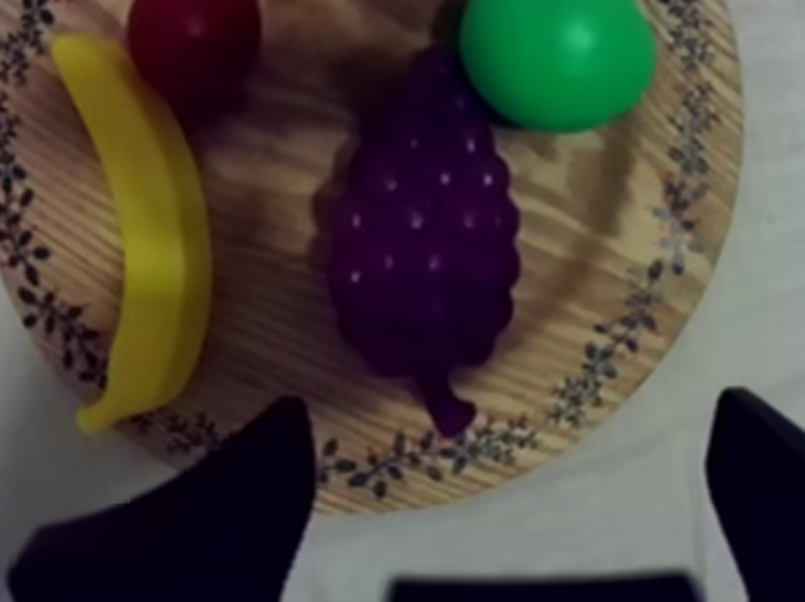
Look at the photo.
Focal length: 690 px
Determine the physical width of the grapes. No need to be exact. 63 mm
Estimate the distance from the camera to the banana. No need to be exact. 212 mm
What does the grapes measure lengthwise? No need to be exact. 126 mm
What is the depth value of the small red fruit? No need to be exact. 197 mm
